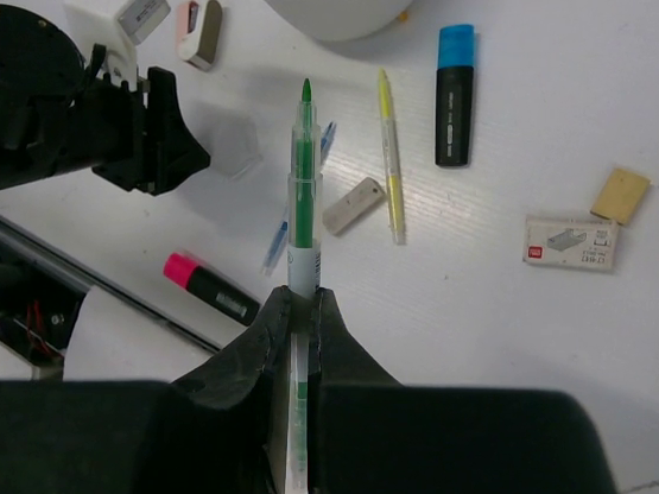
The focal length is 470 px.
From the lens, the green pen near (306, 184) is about 136 millimetres away.
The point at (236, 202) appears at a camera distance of 433 millimetres.
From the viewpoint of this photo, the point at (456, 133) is 342 millimetres away.
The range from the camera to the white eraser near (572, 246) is 302 millimetres.
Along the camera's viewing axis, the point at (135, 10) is 293 millimetres out.
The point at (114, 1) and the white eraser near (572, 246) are 332 millimetres apart.
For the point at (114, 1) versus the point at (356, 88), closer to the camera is the point at (114, 1).
